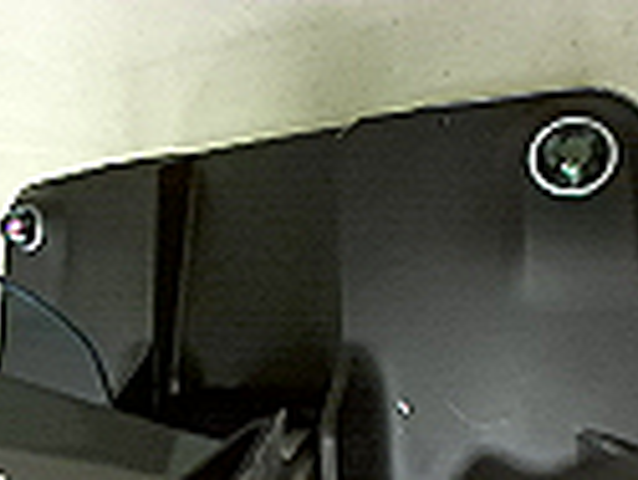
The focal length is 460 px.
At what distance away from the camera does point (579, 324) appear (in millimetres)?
292

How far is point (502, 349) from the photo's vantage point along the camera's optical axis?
31.0 centimetres

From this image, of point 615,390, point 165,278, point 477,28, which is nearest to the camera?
point 615,390

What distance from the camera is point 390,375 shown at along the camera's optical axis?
0.336 m

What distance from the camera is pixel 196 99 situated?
2.553 feet

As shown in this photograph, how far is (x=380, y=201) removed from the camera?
1.156 ft

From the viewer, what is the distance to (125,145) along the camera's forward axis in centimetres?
84.8

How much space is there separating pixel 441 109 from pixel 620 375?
0.717 feet

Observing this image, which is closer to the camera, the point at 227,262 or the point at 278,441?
the point at 278,441

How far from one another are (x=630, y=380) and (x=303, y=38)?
24.27 inches

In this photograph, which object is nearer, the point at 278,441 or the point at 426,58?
the point at 278,441

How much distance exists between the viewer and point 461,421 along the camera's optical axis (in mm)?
315

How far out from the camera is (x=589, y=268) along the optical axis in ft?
0.955

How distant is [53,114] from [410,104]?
69.4cm

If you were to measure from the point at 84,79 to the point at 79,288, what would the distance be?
1.805 ft

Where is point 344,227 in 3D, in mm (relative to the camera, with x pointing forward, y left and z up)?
(362, -21, 10)

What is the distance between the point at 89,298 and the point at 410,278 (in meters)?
0.336

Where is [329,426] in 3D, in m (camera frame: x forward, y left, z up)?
(0.311, -0.007, -0.126)

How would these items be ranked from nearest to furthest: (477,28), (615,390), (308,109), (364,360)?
(615,390) → (364,360) → (477,28) → (308,109)

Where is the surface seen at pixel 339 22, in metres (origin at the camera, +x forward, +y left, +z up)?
(0.674, -0.031, 0.319)

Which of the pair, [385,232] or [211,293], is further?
[211,293]

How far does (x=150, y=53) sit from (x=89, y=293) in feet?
1.651

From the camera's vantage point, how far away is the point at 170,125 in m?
0.801
